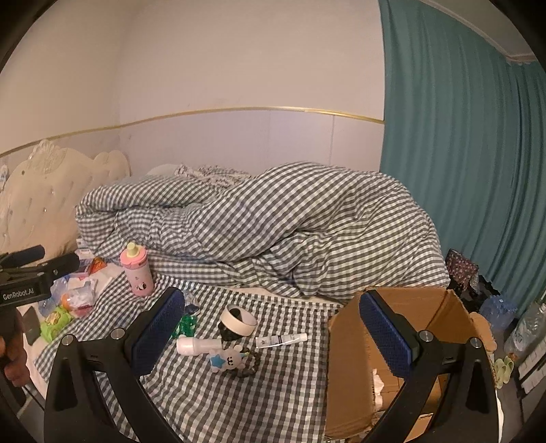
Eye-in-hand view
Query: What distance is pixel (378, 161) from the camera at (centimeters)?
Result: Depth: 118.5 centimeters.
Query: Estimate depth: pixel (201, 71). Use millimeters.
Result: Roughly 1102 millimeters.
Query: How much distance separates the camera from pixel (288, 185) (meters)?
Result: Its depth is about 0.500 meters.
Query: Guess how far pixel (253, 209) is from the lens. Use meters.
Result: Somewhere near 0.505 meters.
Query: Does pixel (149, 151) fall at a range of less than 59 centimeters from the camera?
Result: Nope
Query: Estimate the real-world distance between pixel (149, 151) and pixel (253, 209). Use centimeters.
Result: ~142.0 centimeters
